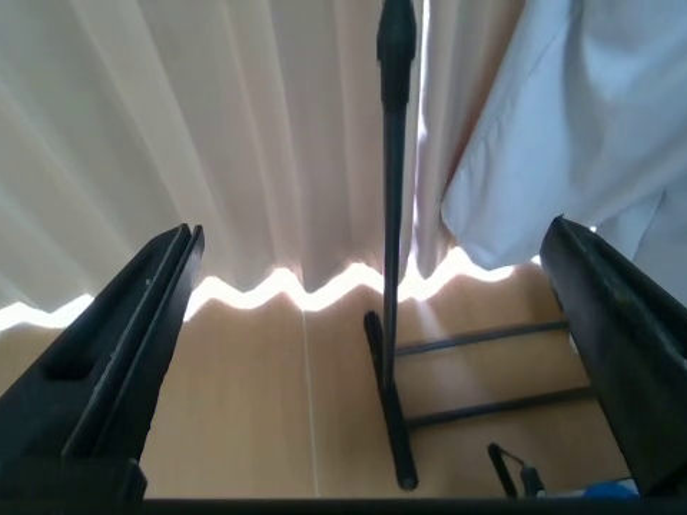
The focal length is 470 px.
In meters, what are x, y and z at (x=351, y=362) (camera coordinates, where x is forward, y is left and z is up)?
(1.081, -0.017, -0.241)

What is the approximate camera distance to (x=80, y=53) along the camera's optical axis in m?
0.681

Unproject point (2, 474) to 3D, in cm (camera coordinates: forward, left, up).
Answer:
(8.3, 6.2, -3.9)

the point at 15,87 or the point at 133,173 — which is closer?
the point at 15,87

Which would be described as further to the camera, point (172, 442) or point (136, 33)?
point (172, 442)

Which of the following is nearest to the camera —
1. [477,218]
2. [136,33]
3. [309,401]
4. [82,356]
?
[82,356]

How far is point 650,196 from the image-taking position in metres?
0.603

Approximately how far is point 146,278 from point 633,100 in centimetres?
60.0

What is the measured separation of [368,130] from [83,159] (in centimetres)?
51.0

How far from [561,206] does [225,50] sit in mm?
561

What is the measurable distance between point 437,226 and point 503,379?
0.370 metres

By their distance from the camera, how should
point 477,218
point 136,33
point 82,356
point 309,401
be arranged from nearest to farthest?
point 82,356
point 136,33
point 477,218
point 309,401

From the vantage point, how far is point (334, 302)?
46.12 inches

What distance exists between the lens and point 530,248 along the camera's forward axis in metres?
0.816

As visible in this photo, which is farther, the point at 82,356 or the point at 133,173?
the point at 133,173

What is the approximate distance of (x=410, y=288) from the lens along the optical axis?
3.865ft

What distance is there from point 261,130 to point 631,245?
0.612 metres

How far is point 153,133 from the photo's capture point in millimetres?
805

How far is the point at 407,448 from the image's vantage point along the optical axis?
945 mm

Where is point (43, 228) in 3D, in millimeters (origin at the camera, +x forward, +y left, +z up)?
(937, 611, 60)

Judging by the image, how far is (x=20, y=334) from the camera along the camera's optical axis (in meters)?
1.190

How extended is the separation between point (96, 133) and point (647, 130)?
2.676 ft

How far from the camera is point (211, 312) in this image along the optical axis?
1.183m
